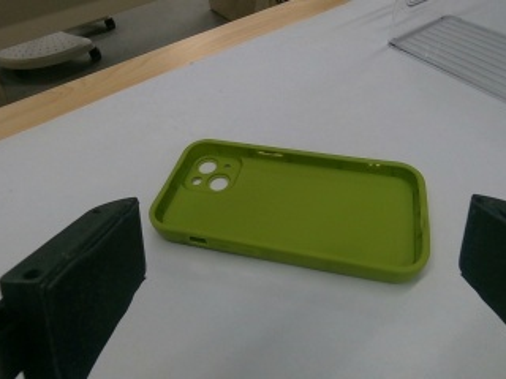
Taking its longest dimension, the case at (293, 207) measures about 15.5 centimetres.
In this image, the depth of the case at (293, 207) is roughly 20.7 centimetres.
